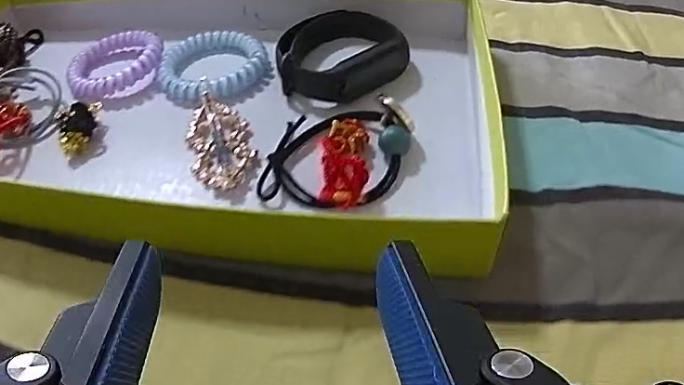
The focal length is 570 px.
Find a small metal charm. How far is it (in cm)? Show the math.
Pixel: (219, 137)
Endpoints: (195, 177), (240, 117)
Span in the image = √((240 − 195)² + (177 − 117)²) = 75 px
Physical span ≈ 3.3 cm
Depth = focal length × physical span / span in the image = 570 × 3.3 / 75 = 25.1 cm
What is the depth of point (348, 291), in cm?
18.8
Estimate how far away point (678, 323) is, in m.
0.153
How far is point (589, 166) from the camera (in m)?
0.211
